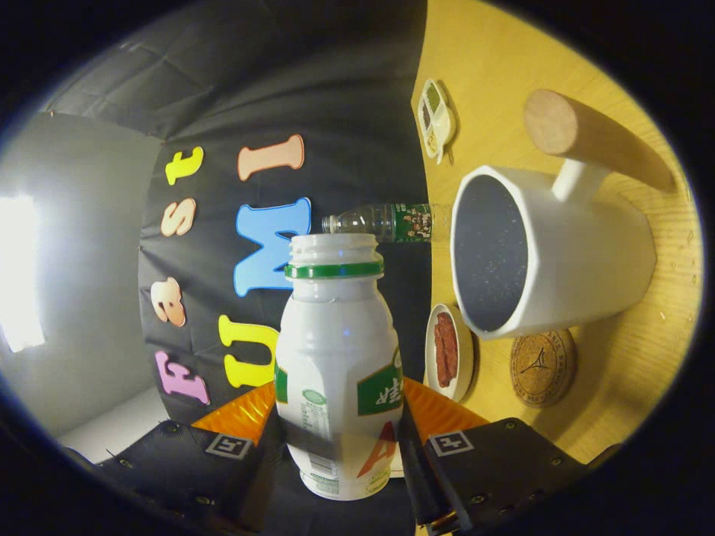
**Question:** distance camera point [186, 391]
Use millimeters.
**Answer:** Roughly 764 millimeters from the viewpoint.

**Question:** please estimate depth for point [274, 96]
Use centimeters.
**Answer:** That's 73.2 centimeters.

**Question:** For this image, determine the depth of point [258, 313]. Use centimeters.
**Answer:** 75.0 centimeters.

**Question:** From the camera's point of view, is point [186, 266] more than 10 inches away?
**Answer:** Yes.

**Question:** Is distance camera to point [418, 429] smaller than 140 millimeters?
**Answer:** Yes.

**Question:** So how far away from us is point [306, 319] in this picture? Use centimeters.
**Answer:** It's 8.8 centimeters away.

